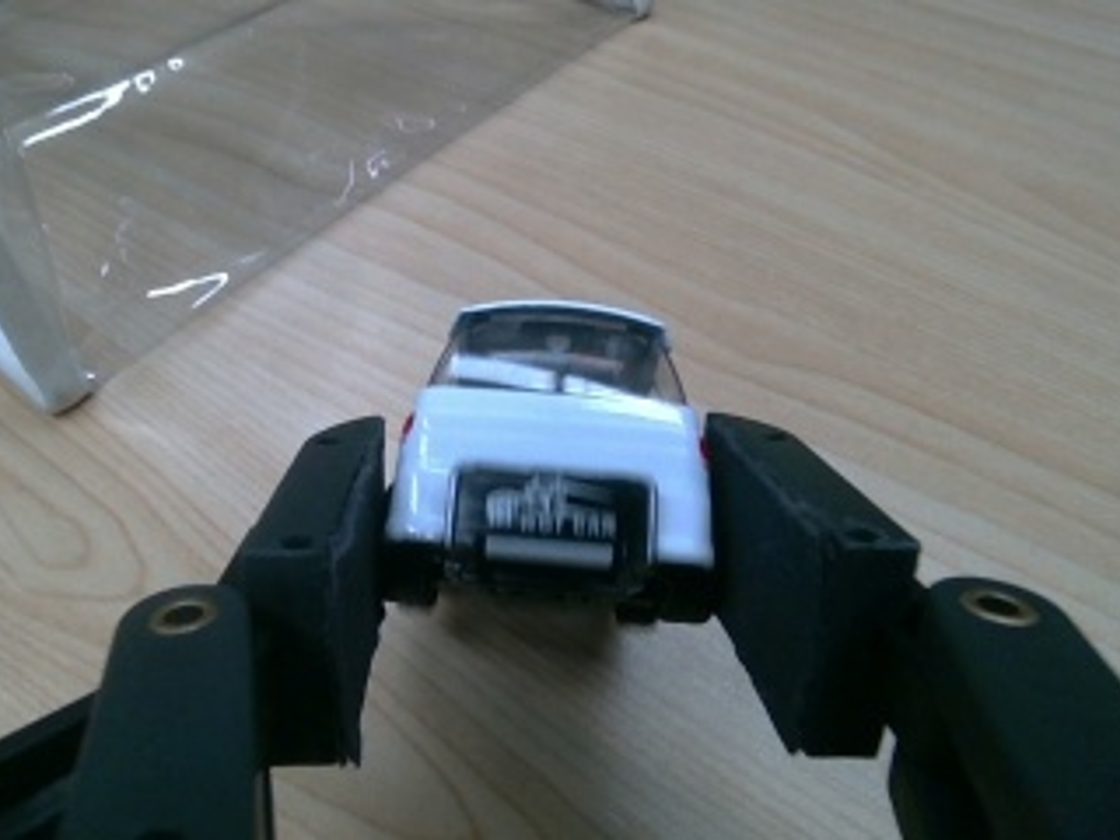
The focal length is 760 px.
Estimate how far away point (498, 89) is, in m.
0.248
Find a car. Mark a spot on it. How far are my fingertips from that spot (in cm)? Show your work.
Where the fingertips would meet: at (541, 478), depth ~ 11.2 cm
Car: at (551, 474), depth ~ 8.8 cm
Forward = object depth - fingertip depth = 8.8 - 11.2 = -2.4 cm
Right of the fingertips ~ -0.1 cm
Down from the fingertips ~ -0.2 cm
Total distance = sqrt(forward**2 + right**2 + down**2) = sqrt((-2.4)**2 + (-0.1)**2 + (-0.2)**2) = 2.4 cm
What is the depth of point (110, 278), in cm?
19.2
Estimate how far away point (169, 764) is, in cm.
5.1
